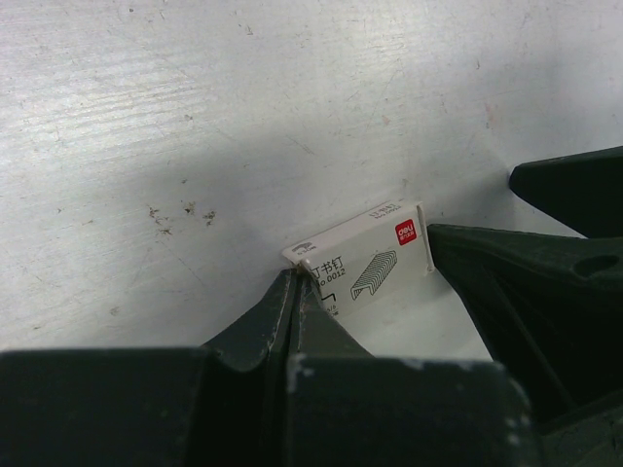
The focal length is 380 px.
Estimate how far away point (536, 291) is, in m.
0.11
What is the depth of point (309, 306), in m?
0.10
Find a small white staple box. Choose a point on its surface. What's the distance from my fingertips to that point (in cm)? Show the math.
Where the fingertips would meet: pixel (296, 282), depth ≈ 14.9 cm
Small white staple box: pixel (375, 253), depth ≈ 14.2 cm
Ahead = object depth - fingertip depth = 14.2 - 14.9 = -0.7 cm
Right of the fingertips ≈ 2.9 cm
Down from the fingertips ≈ -1.1 cm
Straight-line distance = √(ahead² + right² + down²) = √((-0.7)² + 2.9² + (-1.1)²) = 3.2 cm
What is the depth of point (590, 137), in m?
0.20
